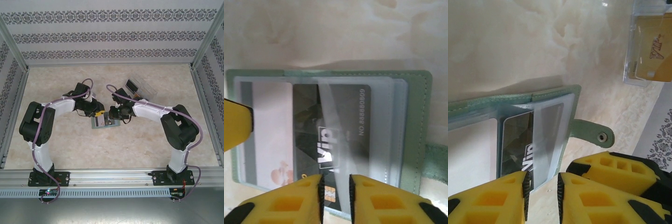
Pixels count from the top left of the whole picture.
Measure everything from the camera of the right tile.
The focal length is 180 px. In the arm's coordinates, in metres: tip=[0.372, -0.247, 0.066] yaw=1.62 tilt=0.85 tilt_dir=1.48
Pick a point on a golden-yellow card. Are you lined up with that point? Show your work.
Golden-yellow card: pixel (659, 47)
Spot straight below the gripper: (499, 147)
Gap right in the image ≈ 0.222 m
Gap up in the image ≈ 0.029 m
Image right, in the arm's axes = (cos(yaw), sin(yaw)) = (cos(1.62), sin(1.62)) = (-0.049, 0.999)
Image up, in the arm's axes = (-sin(yaw), cos(yaw)) = (-0.999, -0.049)
Move = gap right · image right + gap up · image up = 0.222 · (-0.049, 0.999) + 0.029 · (-0.999, -0.049) = (-0.040, 0.220) m
Target = tip + move = (0.372, -0.247) + (-0.040, 0.220) = (0.332, -0.027) m
Length of the move = √((-0.040)² + 0.220²) = 0.224 m
Lined up (within 0.02 m)? 0.224 ≥ 0.02, so no
